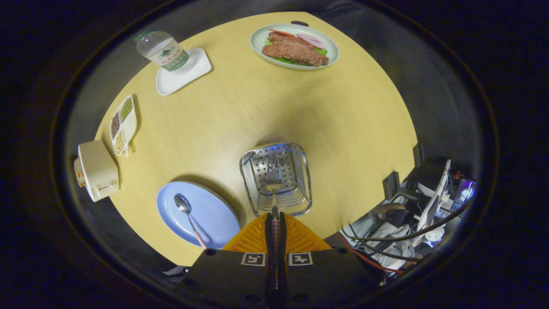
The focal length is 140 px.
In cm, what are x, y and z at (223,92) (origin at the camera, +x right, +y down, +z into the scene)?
(-10.6, -15.3, 23.2)

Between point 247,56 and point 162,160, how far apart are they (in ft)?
1.065

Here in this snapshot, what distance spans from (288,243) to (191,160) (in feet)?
0.828

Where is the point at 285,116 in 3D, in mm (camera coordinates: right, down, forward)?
(15, -96, 253)

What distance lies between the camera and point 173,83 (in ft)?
0.670

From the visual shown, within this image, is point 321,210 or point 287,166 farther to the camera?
point 321,210

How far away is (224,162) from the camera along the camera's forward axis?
25.5cm

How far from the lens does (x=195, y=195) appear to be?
0.250 m

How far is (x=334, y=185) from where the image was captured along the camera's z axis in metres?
0.284

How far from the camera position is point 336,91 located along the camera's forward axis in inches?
9.96

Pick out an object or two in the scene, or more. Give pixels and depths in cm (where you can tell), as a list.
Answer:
- white square tray (179, 77): 20.4 cm
- pale-green oval dish (260, 43)
- round light wooden table (266, 111): 24.9 cm
- wire cutlery holder (295, 180)
- silver spoon (186, 209): 24.9 cm
- clear plastic water bottle (165, 52)

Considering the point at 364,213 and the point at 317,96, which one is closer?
the point at 317,96

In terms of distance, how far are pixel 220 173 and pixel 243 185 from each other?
0.175 ft

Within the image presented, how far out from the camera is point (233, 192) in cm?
26.6

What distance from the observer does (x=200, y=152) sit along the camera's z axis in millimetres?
247

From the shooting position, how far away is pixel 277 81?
240 mm

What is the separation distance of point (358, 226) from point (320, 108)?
1.528 meters
